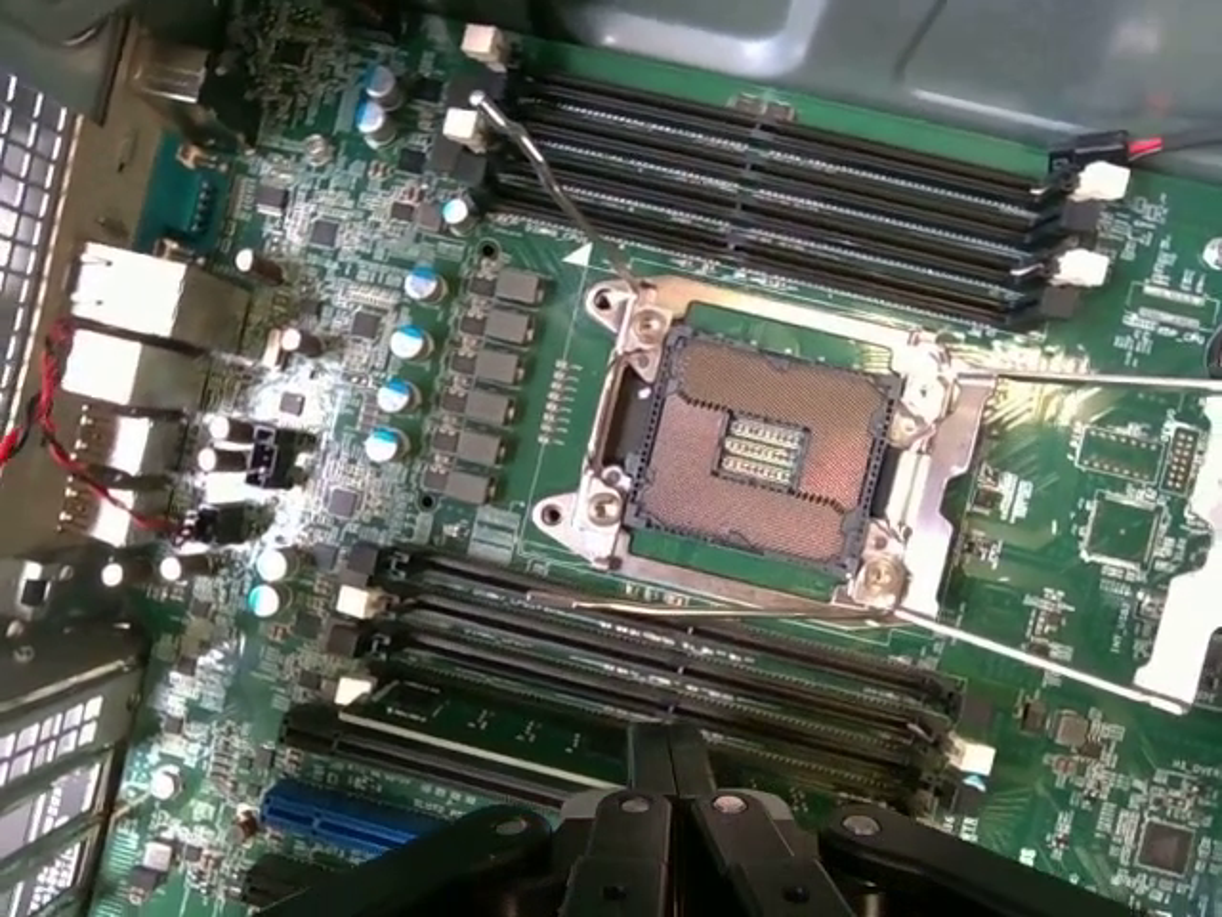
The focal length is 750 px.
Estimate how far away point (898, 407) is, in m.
0.187
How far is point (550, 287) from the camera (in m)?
0.193
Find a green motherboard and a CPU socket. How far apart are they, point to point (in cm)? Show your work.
Green motherboard: at (1075, 524), depth ~ 18.6 cm
CPU socket: at (812, 467), depth ~ 18.7 cm
Offset in the image plane ~ 6.8 cm
Depth offset = 18.7 - 18.6 = 0.1 cm
Distance = sqrt(offset in the image plane**2 + depth offset**2) = sqrt(6.8**2 + 0.1**2) = 6.8 cm
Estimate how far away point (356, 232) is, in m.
0.195
